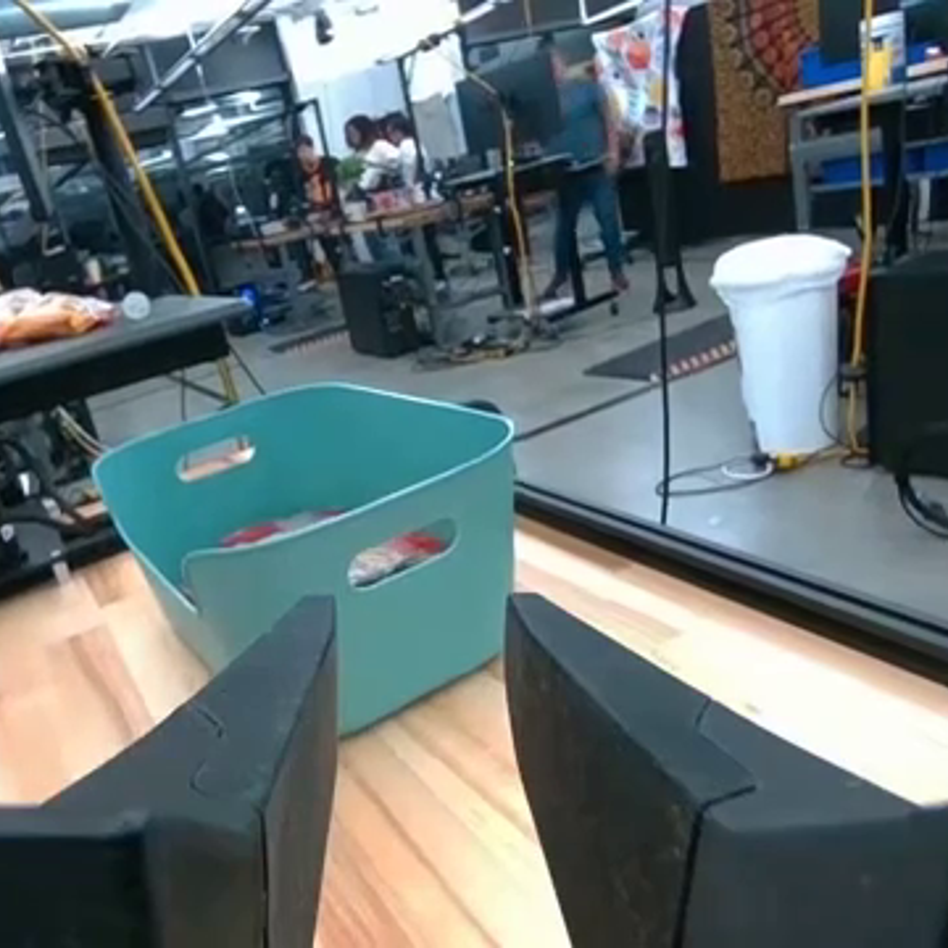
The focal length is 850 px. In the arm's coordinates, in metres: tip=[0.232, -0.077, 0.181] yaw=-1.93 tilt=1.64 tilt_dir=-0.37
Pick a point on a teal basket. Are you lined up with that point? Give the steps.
Teal basket: at (304, 567)
Spot straight below the gripper: below the picture
Offset right in the picture ≈ -0.052 m
Offset up in the picture ≈ 0.247 m
Picture right, in the arm's axes = (cos(yaw), sin(yaw)) = (cos(-1.93), sin(-1.93)) = (-0.352, -0.936)
Picture up, in the arm's axes = (-sin(yaw), cos(yaw)) = (0.936, -0.352)
Move = offset right × picture right + offset up × picture up = -0.052 × (-0.352, -0.936) + 0.247 × (0.936, -0.352) = (0.249, -0.038) m
Goal = tip + move = (0.232, -0.077) + (0.249, -0.038) = (0.481, -0.115) m
Length of the move = √(0.249² + (-0.038)²) = 0.252 m
Lined up (within 0.02 m)? 0.252 ≥ 0.02, so no
